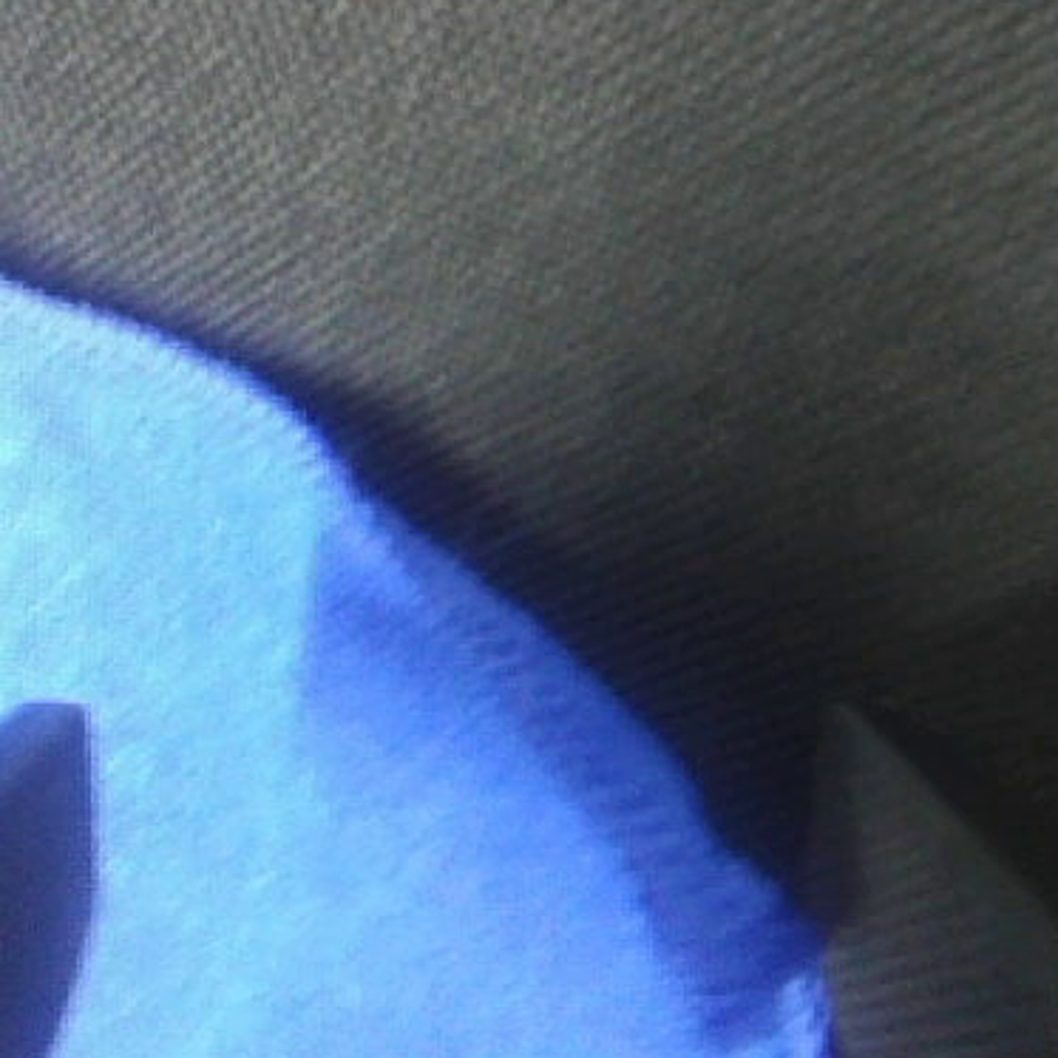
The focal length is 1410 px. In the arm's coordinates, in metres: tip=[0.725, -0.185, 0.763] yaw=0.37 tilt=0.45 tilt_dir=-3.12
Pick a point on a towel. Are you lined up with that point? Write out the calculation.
Towel: at (117, 628)
Where the gripper would land: (494, 763)
Gap right in the image ≈ -0.041 m
Gap up in the image ≈ 0.006 m
Image right, in the arm's axes = (cos(yaw), sin(yaw)) = (cos(0.37), sin(0.37)) = (0.932, 0.362)
Image up, in the arm's axes = (-sin(yaw), cos(yaw)) = (-0.362, 0.932)
Move = gap right × image right + gap up × image up = -0.041 × (0.932, 0.362) + 0.006 × (-0.362, 0.932) = (-0.040, -0.009) m
New position = tip + move = (0.725, -0.185) + (-0.040, -0.009) = (0.685, -0.194) m
Distance to move = √((-0.040)² + (-0.009)²) = 0.041 m
Lined up (within 0.02 m)? 0.041 ≥ 0.02, so no
